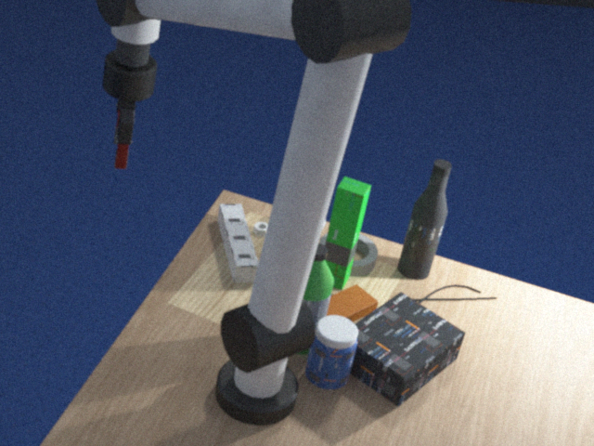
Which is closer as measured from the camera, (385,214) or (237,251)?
(237,251)

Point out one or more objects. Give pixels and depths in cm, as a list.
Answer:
- bottle (425, 226): 183.2 cm
- box (352, 303): 178.0 cm

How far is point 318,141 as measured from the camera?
49.93 inches

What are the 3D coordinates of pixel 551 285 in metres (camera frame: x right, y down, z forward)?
(0.812, 0.200, 3.343)

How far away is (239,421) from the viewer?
1.542 metres

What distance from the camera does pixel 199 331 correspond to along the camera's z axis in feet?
5.564

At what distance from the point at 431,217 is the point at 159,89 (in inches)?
92.09

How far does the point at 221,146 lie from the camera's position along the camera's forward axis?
371.6cm

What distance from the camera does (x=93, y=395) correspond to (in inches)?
60.82

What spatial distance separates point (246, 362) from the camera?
1.487 metres

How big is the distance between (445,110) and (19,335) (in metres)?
2.099

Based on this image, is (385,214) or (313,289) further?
(385,214)

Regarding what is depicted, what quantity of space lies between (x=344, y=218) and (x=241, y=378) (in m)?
0.361

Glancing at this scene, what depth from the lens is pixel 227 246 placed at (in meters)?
1.859

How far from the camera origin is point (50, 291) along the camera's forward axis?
2.941 m

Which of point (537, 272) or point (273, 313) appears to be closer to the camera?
point (273, 313)

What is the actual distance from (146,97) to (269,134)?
7.209ft

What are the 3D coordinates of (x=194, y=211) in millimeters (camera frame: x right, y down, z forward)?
(-329, -37, 3366)
